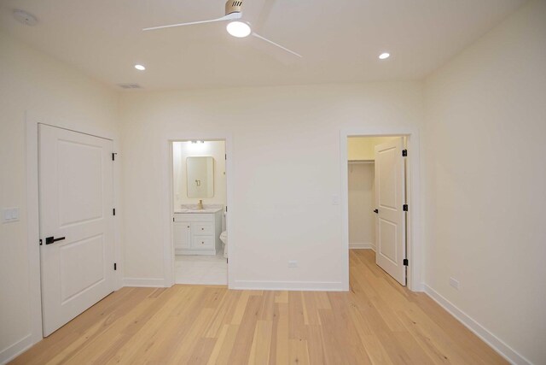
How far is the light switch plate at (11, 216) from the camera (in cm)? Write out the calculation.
Opposite edges: (1, 215), (18, 215)
Actual span ≈ 14.6 cm
Apparent span = 18 - 1 = 17 px
Focal length ≈ 210 px
Distance from the camera = focal length * actual span / apparent span = 210 * 14.6 / 17 = 180.4 cm
